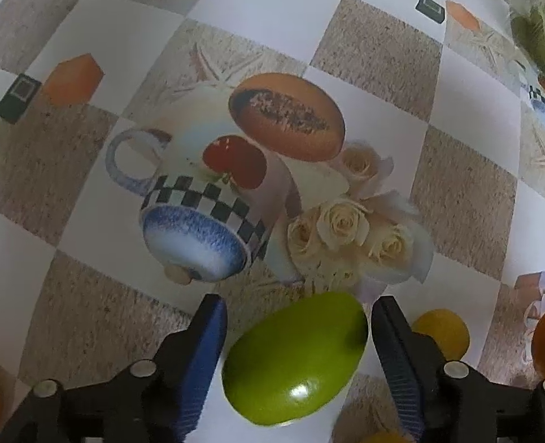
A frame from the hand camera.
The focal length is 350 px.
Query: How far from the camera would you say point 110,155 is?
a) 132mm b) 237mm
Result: a
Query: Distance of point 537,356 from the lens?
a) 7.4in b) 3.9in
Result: b
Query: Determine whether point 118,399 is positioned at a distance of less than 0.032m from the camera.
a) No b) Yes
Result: a
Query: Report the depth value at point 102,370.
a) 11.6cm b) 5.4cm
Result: a
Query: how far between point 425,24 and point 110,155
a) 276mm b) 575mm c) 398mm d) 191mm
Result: d
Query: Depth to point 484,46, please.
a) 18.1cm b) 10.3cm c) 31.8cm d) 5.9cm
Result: a
